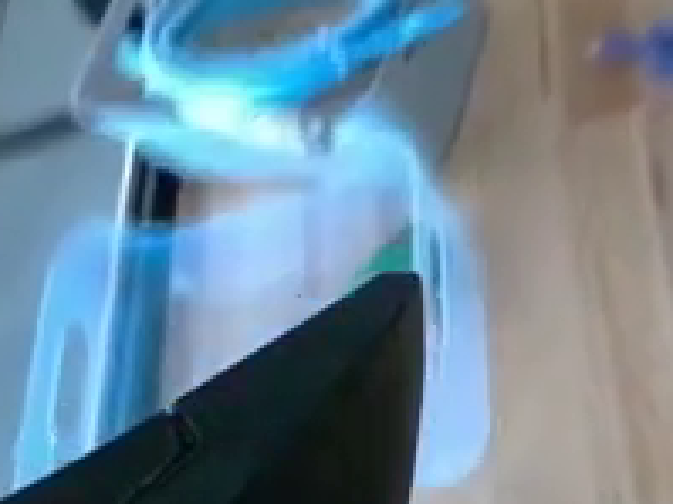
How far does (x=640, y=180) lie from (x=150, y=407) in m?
0.272

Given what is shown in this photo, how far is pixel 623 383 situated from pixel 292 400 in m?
0.403

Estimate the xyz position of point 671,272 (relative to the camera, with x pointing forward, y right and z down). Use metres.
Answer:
(0.470, 0.148, 0.010)

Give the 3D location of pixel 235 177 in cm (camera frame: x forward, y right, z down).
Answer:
(62.7, -5.2, -4.2)

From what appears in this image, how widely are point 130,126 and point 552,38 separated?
22.5 centimetres

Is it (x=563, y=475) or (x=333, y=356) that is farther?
(x=563, y=475)

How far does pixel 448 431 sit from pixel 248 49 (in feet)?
0.809

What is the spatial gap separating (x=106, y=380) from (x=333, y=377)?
49.6 centimetres

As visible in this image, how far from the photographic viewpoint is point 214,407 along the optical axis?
0.082 metres

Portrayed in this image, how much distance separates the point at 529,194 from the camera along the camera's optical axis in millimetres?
528

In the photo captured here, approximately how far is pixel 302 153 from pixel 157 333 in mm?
141

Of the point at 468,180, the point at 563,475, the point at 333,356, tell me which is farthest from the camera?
the point at 468,180

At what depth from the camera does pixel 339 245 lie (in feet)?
1.887

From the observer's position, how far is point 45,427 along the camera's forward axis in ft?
1.745

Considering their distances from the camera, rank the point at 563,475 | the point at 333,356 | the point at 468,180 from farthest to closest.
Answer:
1. the point at 468,180
2. the point at 563,475
3. the point at 333,356

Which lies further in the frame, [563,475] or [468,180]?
[468,180]

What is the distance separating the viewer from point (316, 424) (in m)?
0.078

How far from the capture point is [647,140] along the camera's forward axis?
1.652ft

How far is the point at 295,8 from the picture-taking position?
61.6cm

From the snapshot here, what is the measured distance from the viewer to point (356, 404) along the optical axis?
85 mm

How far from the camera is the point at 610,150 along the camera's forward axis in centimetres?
51.2

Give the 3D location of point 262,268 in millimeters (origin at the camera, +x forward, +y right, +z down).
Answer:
(596, -35, 8)
